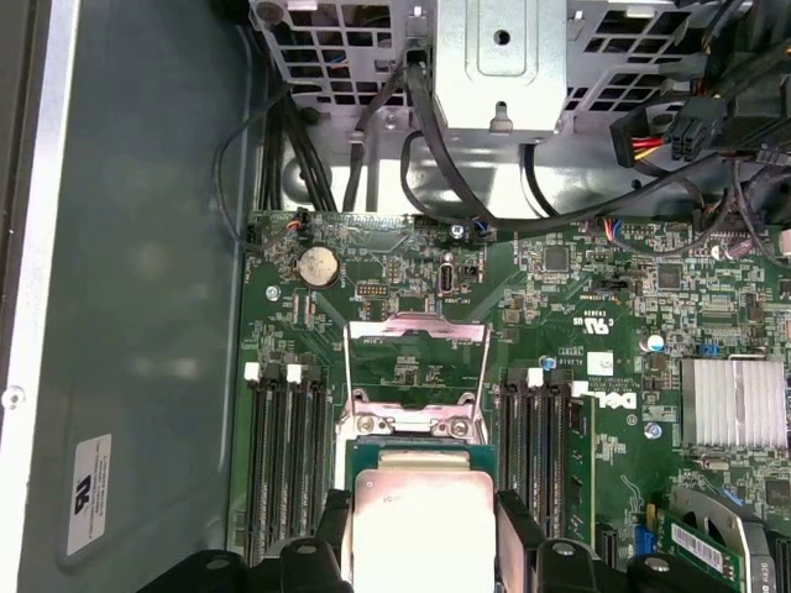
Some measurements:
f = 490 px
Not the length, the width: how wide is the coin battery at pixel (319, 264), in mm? 22 mm
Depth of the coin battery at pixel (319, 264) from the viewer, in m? 0.251 m
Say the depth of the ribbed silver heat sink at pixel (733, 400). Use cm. 23.4 cm
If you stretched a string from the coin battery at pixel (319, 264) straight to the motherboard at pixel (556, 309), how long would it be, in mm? 124 mm
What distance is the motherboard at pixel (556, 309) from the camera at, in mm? 251 mm
